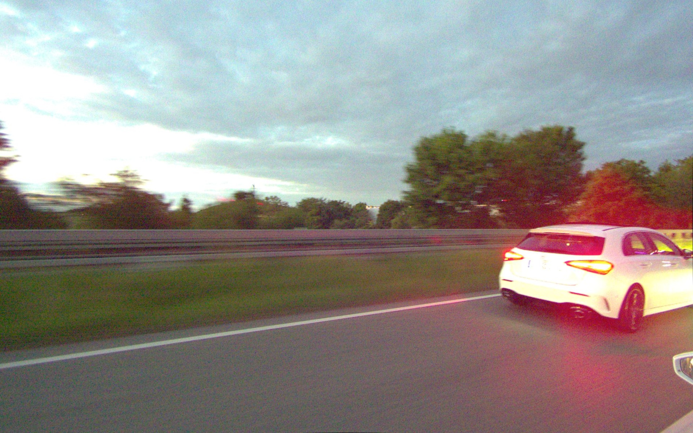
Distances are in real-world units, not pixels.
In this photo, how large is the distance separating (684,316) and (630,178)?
4877cm

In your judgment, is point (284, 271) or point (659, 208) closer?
point (284, 271)

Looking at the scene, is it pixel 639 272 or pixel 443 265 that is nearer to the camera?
pixel 639 272

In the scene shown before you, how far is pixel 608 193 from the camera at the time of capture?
44729 millimetres

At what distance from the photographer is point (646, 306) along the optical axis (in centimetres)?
515

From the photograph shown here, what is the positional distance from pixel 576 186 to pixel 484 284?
36267mm

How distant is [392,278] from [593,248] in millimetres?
3736

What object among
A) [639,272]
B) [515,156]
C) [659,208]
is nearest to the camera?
[639,272]

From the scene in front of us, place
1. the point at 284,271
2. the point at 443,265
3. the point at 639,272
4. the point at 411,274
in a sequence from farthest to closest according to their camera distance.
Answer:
1. the point at 443,265
2. the point at 411,274
3. the point at 284,271
4. the point at 639,272

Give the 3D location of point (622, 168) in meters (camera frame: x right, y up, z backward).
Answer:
(33.59, 5.99, -43.61)

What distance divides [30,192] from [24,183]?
1.70m

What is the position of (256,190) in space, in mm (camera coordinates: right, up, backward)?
(-10949, 3199, -41796)

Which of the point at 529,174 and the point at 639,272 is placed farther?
the point at 529,174

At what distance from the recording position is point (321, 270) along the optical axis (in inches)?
290

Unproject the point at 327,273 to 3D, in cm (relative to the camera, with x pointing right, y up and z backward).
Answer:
(-42, -102, -701)

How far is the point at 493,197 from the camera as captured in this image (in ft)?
115

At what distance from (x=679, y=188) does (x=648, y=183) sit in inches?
577

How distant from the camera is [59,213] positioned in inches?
647

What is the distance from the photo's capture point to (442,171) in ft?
99.9

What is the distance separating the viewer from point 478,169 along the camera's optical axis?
27083mm

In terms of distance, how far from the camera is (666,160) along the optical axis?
5550 cm

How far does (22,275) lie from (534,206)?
1444 inches

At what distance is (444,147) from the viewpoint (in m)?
27.7
